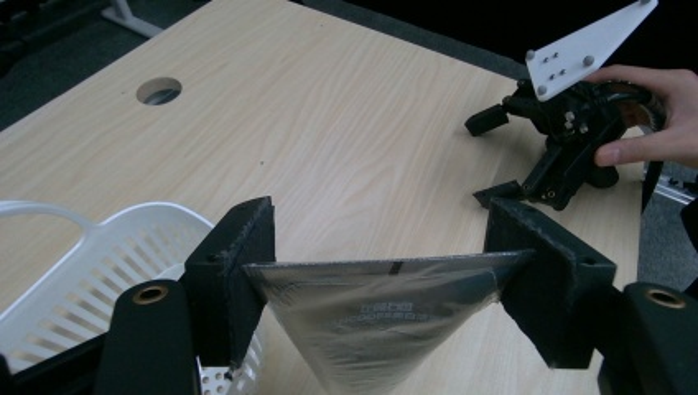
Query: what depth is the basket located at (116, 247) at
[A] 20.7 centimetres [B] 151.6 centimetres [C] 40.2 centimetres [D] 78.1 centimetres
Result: A
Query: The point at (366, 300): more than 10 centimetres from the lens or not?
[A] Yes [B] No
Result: B
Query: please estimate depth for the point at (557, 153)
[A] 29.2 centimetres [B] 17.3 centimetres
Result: A
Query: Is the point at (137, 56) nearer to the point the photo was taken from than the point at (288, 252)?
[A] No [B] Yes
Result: A
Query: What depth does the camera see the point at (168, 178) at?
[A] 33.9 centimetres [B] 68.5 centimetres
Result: A
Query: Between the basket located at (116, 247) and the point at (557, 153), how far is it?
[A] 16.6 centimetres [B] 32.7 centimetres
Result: B
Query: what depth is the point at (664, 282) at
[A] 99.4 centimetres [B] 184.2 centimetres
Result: A
